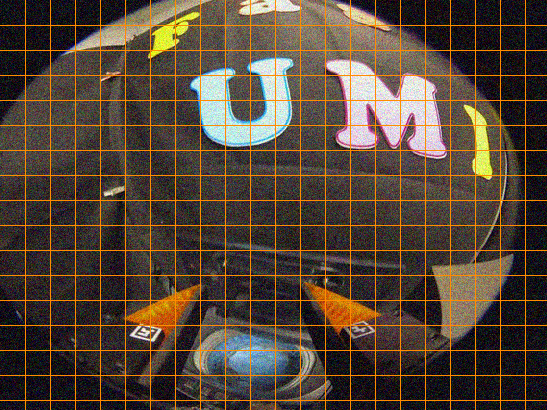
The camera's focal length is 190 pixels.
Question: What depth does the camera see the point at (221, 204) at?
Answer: 62.9 cm.

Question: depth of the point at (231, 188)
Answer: About 59.1 cm from the camera.

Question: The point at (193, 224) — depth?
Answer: Estimated at 70.9 cm.

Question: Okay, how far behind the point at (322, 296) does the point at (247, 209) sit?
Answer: About 48.9 cm further away.

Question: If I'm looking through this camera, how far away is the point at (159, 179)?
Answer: I'd say 65.6 cm.

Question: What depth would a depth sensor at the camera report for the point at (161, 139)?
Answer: Around 57.1 cm.

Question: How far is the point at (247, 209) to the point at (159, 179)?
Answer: It comes to 40.6 cm.

